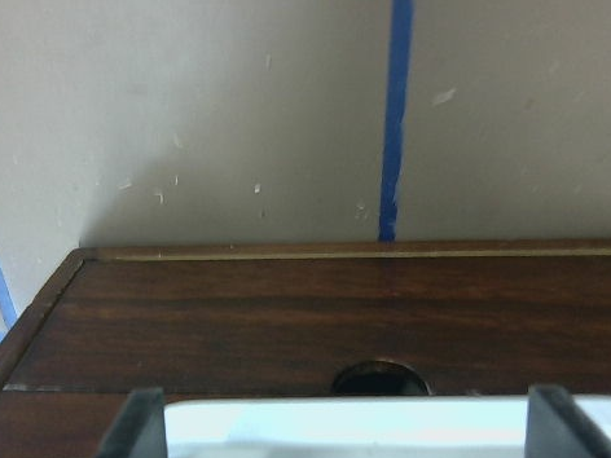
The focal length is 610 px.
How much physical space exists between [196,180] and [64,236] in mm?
91

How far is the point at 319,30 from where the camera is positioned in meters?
0.28

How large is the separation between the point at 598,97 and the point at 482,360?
0.14 m

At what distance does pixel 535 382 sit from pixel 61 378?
200 mm

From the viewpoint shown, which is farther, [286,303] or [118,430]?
[286,303]

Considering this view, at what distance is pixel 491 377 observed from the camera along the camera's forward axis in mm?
248

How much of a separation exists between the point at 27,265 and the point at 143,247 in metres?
0.08

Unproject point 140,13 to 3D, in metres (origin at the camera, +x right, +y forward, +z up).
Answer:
(-0.077, 0.286, 0.101)

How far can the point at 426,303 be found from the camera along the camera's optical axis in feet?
0.96

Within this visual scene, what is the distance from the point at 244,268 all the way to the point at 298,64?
4.35 inches

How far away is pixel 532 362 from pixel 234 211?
0.17 meters

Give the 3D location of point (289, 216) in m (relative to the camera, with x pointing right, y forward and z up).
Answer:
(-0.009, 0.336, 0.007)

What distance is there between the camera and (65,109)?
31.4 centimetres

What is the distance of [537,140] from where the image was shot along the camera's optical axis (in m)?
0.30

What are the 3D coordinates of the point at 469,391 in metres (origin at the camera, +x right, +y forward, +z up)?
(0.066, 0.242, -0.065)

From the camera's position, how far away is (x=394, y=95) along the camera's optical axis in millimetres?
297

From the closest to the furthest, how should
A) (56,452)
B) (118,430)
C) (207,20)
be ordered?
(118,430) < (56,452) < (207,20)

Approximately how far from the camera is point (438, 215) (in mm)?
329

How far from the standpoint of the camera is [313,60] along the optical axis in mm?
291

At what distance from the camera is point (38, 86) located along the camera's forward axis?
308mm

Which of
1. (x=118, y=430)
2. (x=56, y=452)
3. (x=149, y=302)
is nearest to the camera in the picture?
(x=118, y=430)

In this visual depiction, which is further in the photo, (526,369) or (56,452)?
(526,369)

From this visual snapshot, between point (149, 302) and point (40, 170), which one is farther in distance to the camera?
point (40, 170)
